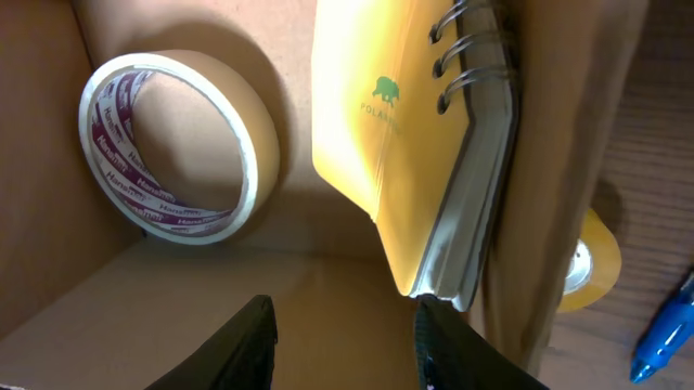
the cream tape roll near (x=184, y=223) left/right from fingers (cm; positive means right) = -8.3
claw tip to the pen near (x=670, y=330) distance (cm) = 16.5
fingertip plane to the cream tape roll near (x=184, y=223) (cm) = 8.7
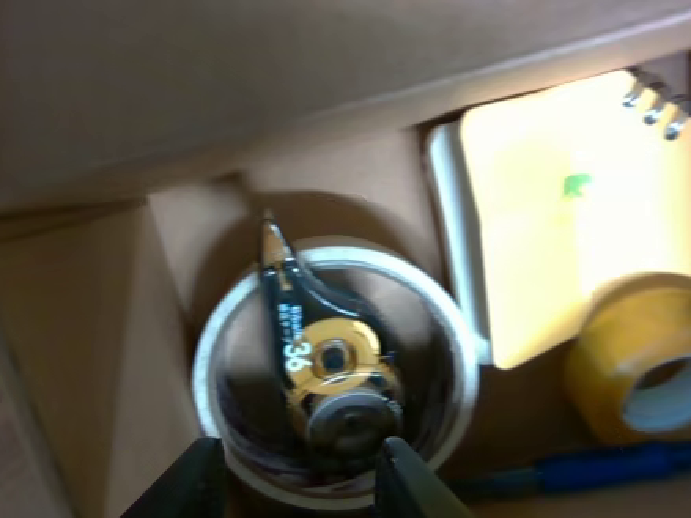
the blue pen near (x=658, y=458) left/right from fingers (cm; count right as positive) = 11.7
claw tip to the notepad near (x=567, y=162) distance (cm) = 12.1
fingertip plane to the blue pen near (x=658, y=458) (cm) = 5.1
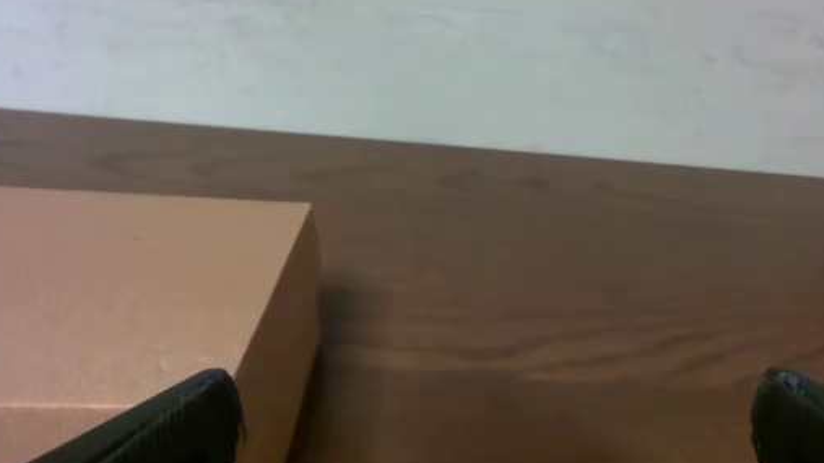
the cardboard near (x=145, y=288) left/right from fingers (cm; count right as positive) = -13.9
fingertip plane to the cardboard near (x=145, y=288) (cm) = 10.5
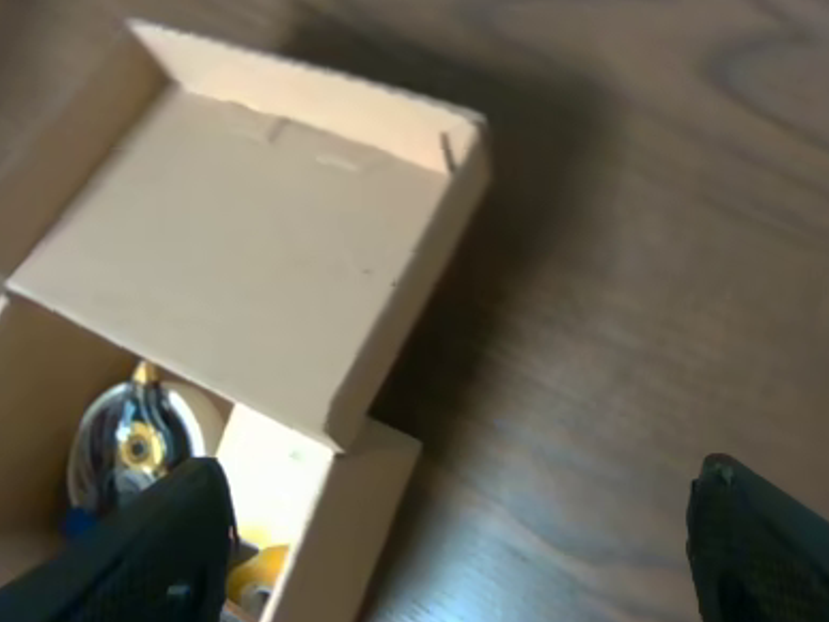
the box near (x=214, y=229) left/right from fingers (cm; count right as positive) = -11.0
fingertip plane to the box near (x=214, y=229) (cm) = 21.3
